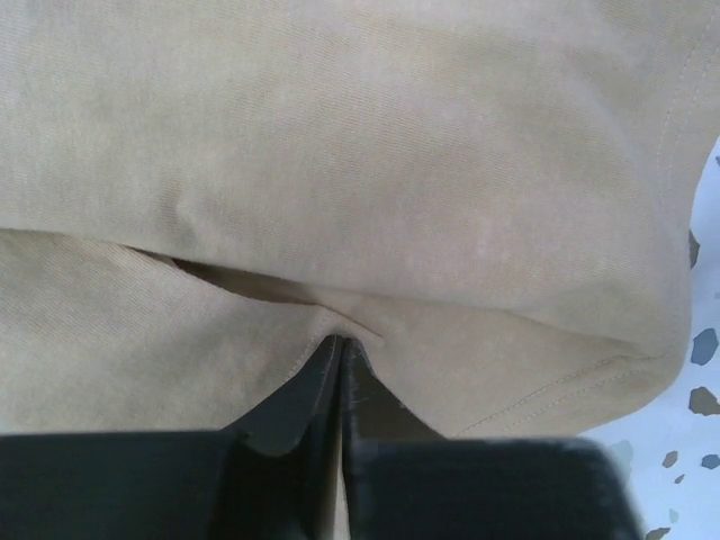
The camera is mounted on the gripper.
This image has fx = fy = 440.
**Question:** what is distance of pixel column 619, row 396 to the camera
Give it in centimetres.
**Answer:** Roughly 15.5cm

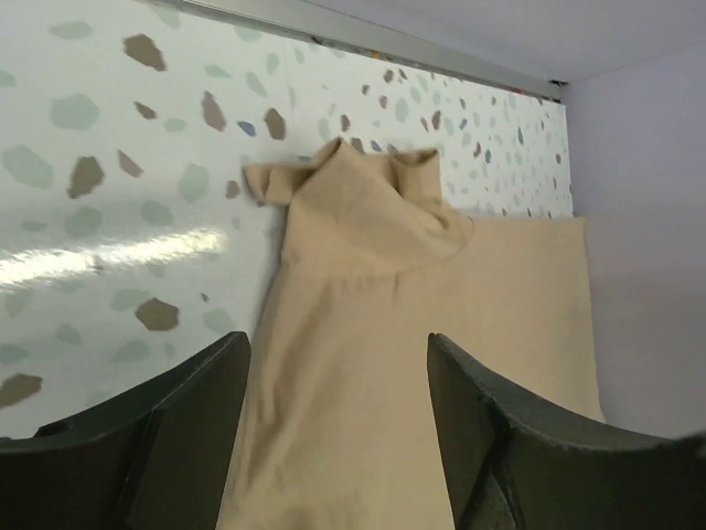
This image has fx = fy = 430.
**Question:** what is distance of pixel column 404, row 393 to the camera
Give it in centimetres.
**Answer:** Roughly 34.2cm

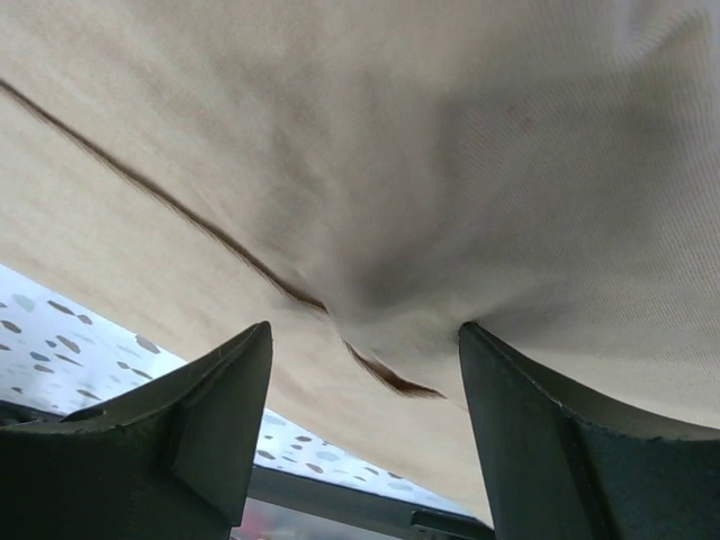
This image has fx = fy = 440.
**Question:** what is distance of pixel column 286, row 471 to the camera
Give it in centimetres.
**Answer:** Roughly 36.8cm

